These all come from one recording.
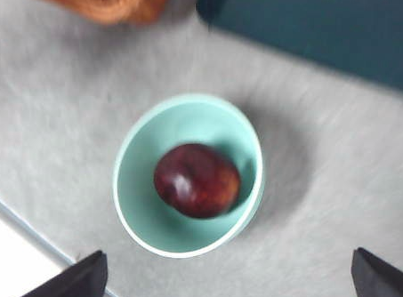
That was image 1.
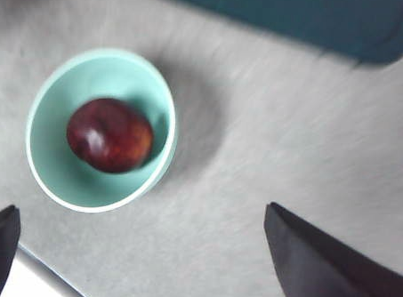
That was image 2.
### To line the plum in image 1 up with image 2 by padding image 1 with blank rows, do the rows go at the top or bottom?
bottom

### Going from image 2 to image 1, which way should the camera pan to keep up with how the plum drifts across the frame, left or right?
right

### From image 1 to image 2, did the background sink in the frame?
no

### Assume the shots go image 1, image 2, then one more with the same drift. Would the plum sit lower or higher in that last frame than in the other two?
higher

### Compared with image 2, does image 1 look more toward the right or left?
left

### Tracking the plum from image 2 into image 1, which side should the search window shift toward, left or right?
right

